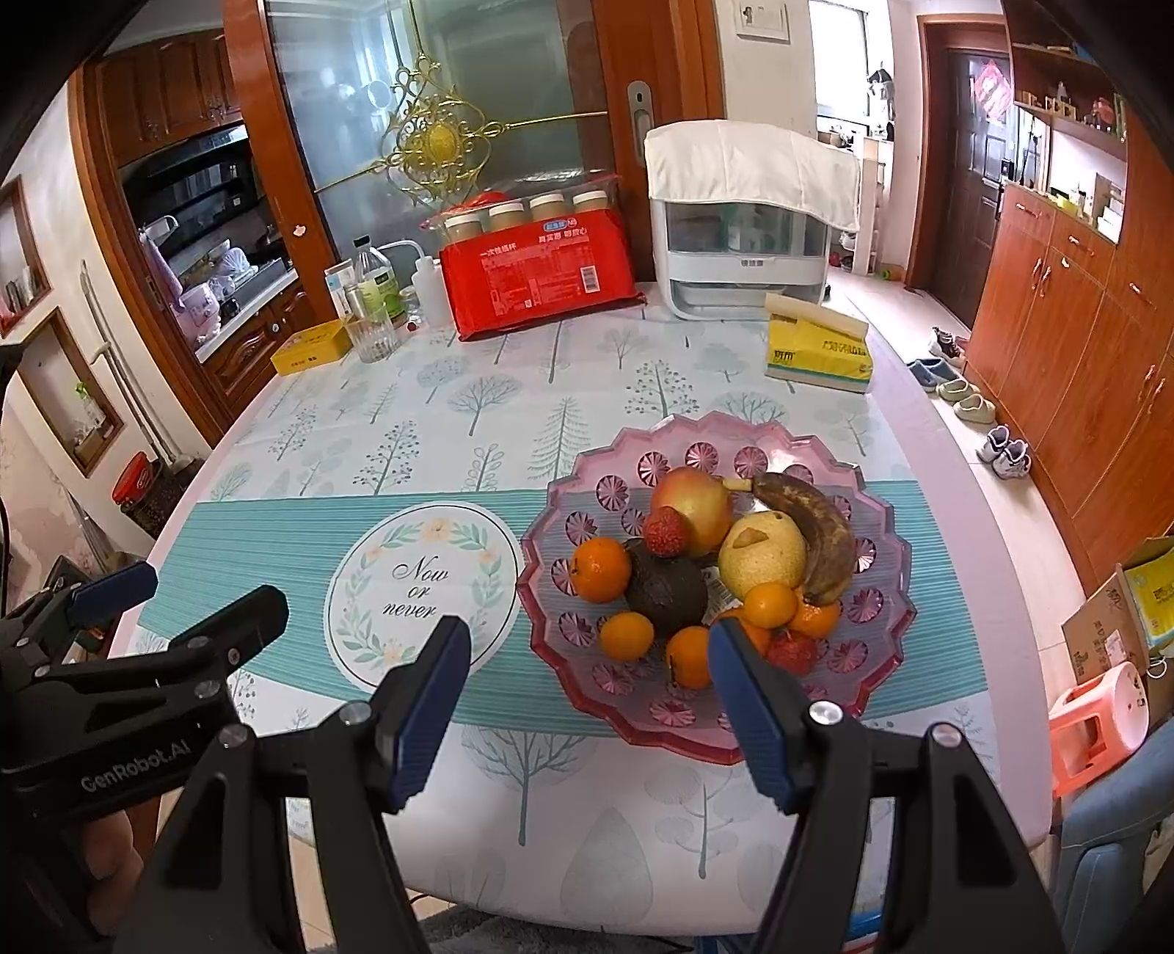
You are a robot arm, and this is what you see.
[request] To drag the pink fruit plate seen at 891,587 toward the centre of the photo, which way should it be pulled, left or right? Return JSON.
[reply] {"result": "left"}
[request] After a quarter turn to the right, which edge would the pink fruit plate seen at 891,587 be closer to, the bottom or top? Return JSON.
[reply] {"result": "bottom"}
